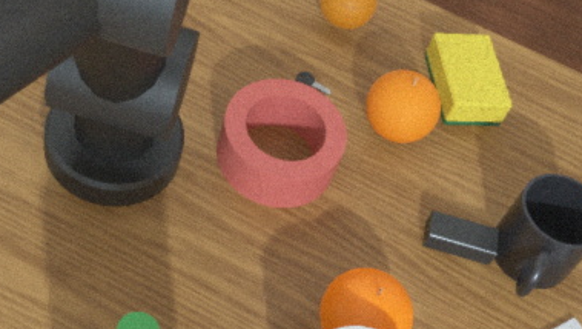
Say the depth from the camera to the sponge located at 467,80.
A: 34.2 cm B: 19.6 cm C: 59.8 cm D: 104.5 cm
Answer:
D: 104.5 cm
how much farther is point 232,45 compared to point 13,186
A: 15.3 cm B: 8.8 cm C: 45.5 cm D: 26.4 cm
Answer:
A: 15.3 cm
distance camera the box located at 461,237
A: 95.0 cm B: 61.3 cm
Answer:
A: 95.0 cm
